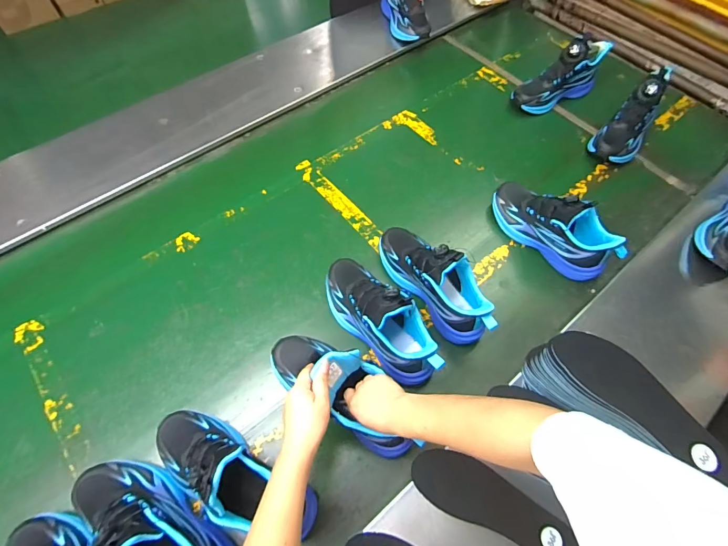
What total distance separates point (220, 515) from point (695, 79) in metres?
1.574

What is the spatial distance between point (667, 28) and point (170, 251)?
1.534 meters

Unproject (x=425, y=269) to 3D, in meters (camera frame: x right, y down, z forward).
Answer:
(0.100, -0.006, 0.628)

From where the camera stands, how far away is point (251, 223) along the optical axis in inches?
31.02

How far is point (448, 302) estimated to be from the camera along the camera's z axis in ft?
2.012

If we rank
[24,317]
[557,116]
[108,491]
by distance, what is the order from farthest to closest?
[557,116], [24,317], [108,491]

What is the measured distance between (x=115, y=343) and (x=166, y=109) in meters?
0.556

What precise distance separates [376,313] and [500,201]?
1.277 ft

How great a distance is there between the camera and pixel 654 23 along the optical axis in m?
1.185

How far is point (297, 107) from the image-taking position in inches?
37.78

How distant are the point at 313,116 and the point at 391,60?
1.055ft

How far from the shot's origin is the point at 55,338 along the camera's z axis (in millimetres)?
662

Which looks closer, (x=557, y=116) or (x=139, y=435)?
(x=139, y=435)

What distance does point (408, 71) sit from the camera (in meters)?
1.076

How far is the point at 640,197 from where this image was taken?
0.858 metres

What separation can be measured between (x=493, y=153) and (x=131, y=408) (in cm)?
89.1

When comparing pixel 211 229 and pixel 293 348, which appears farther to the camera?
pixel 211 229

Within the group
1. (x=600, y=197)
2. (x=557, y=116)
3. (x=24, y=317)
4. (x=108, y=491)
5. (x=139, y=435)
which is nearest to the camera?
(x=108, y=491)

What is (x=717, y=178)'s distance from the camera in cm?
91.2

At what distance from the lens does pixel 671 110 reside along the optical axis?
3.305 ft

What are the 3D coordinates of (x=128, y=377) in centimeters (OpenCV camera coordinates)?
(-38.7, 17.1, 63.0)

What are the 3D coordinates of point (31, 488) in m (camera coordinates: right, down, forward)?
(-0.478, 0.310, 0.552)
